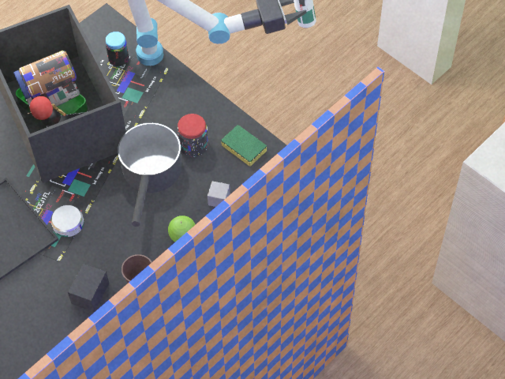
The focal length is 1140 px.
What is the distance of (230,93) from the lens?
4462 millimetres

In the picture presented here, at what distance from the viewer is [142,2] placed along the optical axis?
3.153 meters

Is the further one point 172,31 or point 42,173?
point 172,31

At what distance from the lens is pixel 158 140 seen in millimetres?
3188

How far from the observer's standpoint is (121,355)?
8.109ft

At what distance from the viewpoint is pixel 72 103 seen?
3.277 metres

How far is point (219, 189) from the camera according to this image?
120.62 inches

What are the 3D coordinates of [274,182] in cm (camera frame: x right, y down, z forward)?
(5.0, -1.5, 252.2)

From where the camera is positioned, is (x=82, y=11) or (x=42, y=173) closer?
(x=42, y=173)

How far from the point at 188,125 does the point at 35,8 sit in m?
1.847

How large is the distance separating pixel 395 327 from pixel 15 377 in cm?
153.3

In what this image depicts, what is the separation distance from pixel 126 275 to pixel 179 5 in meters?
0.766

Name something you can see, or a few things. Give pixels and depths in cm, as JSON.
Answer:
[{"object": "can", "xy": [67, 220], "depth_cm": 303.4}]

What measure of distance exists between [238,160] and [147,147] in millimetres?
262

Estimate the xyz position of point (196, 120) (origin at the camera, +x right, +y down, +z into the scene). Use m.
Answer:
(-0.153, -0.190, 3.122)

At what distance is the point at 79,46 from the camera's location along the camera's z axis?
3.273 meters

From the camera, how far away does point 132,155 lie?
10.437ft

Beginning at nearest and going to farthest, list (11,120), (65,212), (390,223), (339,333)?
(65,212) < (11,120) < (339,333) < (390,223)
